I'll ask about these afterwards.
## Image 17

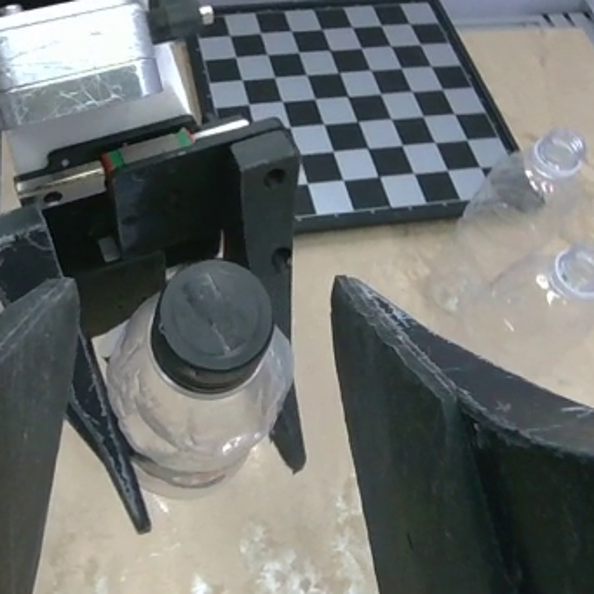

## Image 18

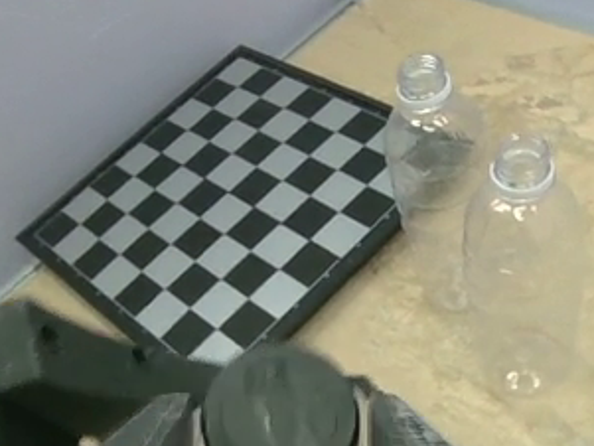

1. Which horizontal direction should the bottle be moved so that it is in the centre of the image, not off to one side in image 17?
Left
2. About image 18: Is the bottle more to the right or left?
Right
